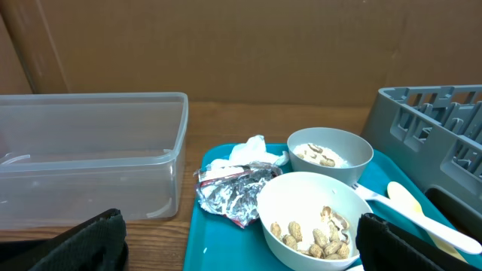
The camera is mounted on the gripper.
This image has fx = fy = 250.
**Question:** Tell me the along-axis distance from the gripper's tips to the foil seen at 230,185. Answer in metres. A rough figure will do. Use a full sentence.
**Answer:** Moving straight along its axis, the tool tip reaches the level of the foil seen at 230,185 after 0.18 meters.

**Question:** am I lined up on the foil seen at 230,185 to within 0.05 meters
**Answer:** no

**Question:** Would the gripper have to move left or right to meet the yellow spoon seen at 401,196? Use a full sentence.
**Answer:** From the hand's current position, the yellow spoon seen at 401,196 is to the right.

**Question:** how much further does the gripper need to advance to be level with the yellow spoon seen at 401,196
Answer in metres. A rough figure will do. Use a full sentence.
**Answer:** In the pointing direction, the distance still to close between the jaws and the yellow spoon seen at 401,196 is 0.19 meters.

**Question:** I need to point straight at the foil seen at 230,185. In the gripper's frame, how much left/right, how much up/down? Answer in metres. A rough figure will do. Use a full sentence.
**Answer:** Aligning the claw with the foil seen at 230,185 in the gripper's own frame takes 0.01 meters to the left and 0.12 meters down.

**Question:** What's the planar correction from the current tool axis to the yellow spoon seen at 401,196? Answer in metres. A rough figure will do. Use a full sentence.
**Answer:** Aligning the claw with the yellow spoon seen at 401,196 in the gripper's frame takes 0.21 meters to the right and 0.14 meters down.

